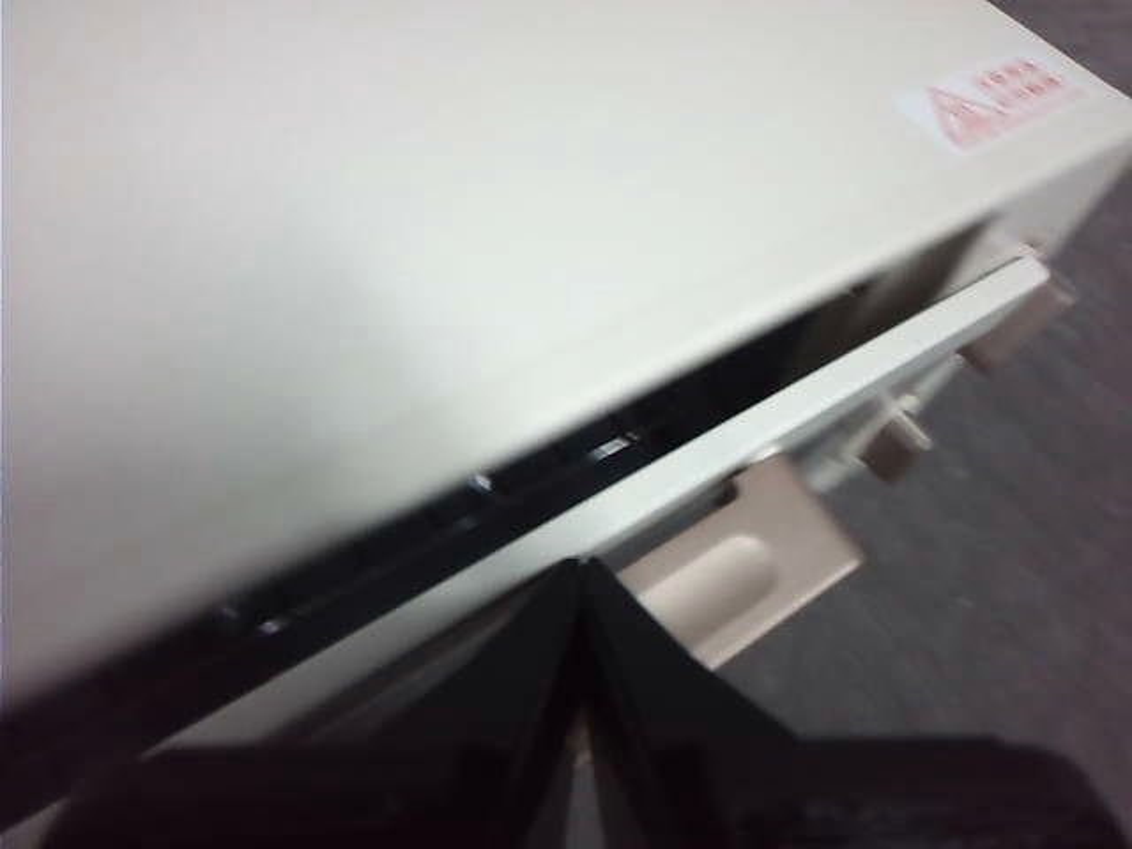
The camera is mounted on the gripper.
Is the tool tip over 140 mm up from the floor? yes
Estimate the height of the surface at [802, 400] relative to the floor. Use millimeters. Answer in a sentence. Measured up from the floor, the surface at [802, 400] is at 191 mm.
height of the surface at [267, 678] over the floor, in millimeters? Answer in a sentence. Relative to the floor, the height of the surface at [267, 678] is 186 mm.
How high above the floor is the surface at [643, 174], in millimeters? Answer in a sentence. The surface at [643, 174] is 204 mm above the floor.
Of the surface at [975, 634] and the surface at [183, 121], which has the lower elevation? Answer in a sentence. Of the surface at [975, 634] and the surface at [183, 121], the surface at [975, 634] is lower.
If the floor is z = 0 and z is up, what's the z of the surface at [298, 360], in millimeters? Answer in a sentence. Relative to the floor, the height of the surface at [298, 360] is 202 mm.
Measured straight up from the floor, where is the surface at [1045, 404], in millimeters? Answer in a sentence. The surface at [1045, 404] is 0 mm above the floor.
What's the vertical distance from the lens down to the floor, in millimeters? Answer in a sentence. The camera is 307 mm above the floor.
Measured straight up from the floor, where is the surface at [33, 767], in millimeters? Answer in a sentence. Relative to the floor, the height of the surface at [33, 767] is 184 mm.
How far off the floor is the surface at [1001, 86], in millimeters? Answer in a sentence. Measured up from the floor, the surface at [1001, 86] is at 205 mm.
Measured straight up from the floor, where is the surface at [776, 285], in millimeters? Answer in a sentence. Relative to the floor, the height of the surface at [776, 285] is 203 mm.
